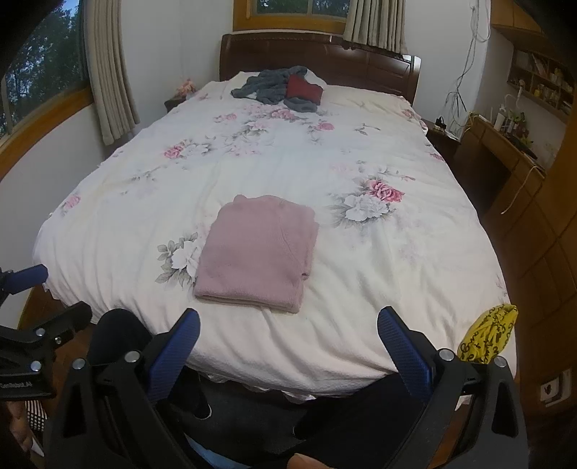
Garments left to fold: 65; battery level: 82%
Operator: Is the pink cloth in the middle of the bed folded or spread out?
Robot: The pink cloth is folded into a rough rectangle.
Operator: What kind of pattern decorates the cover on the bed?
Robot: Pink and grey flowers
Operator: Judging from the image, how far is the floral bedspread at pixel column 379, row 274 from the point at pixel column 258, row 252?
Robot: 26.7 centimetres
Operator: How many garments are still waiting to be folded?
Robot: 65 garments
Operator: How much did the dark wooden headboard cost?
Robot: Can't tell from the photo
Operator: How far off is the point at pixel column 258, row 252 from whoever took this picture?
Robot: 48.0 centimetres
